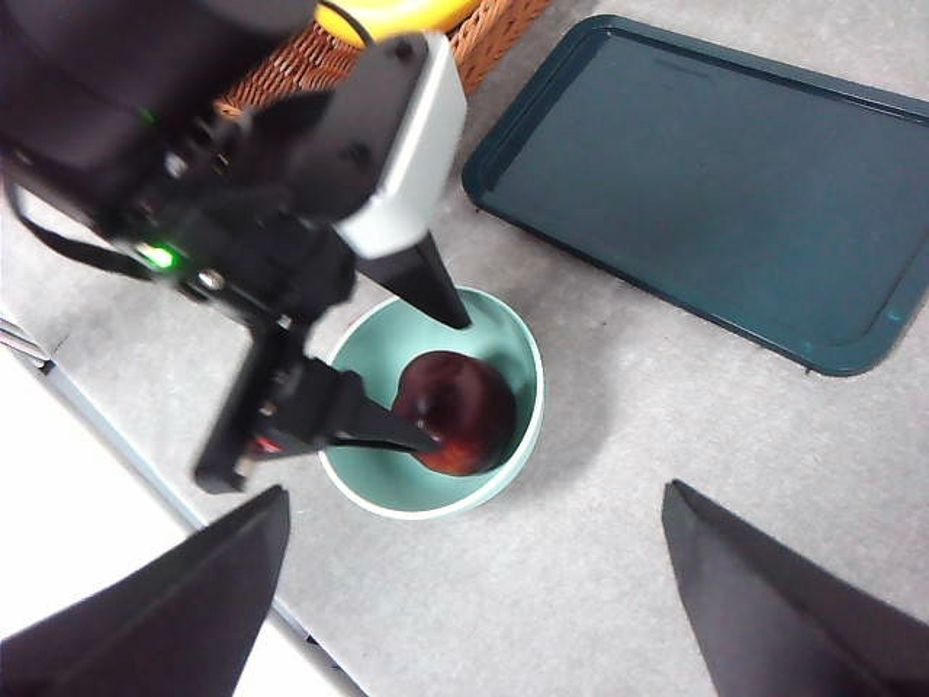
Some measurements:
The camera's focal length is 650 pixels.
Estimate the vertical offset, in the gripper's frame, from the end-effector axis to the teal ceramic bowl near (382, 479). 11.4 cm down.
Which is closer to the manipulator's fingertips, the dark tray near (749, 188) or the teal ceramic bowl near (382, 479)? The teal ceramic bowl.
